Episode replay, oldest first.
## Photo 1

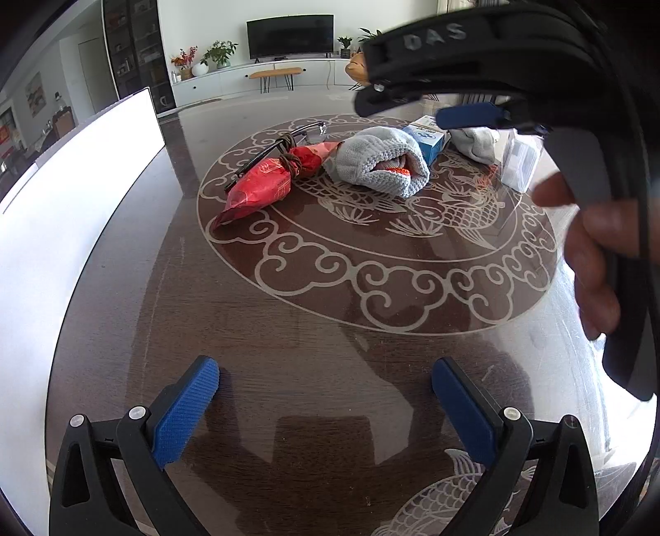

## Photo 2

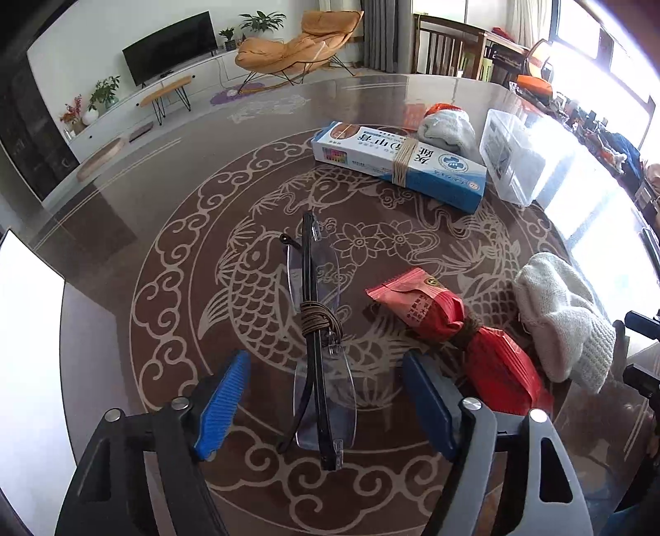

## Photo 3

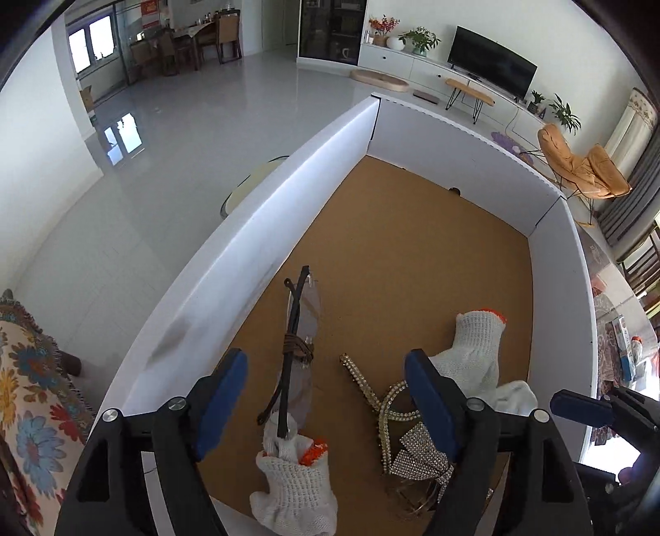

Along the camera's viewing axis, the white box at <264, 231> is 16.9cm out.
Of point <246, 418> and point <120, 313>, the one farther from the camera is point <120, 313>.
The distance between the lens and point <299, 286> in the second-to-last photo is 14.9cm.
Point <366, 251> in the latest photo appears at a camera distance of 25.0cm.
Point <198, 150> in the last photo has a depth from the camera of 118.2cm.
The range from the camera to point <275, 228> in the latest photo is 18.5cm.
